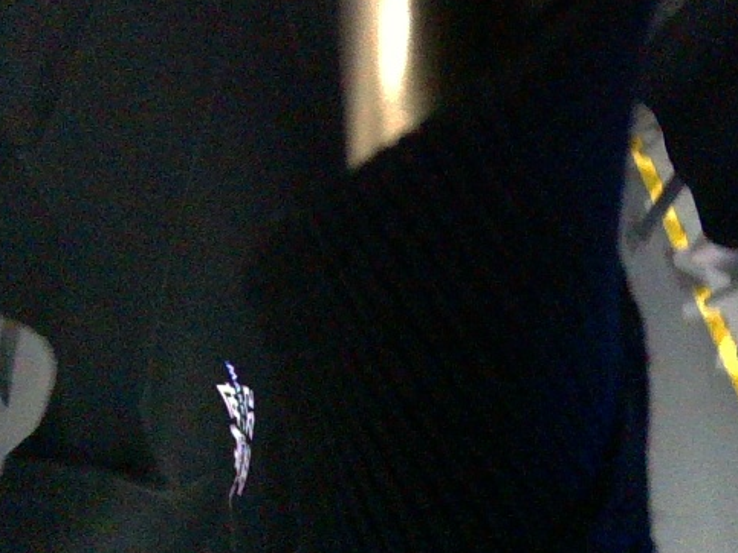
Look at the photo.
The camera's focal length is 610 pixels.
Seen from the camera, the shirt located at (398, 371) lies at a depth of 60 mm.
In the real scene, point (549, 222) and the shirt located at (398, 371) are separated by 21 mm, point to point.
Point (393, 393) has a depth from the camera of 60 mm.
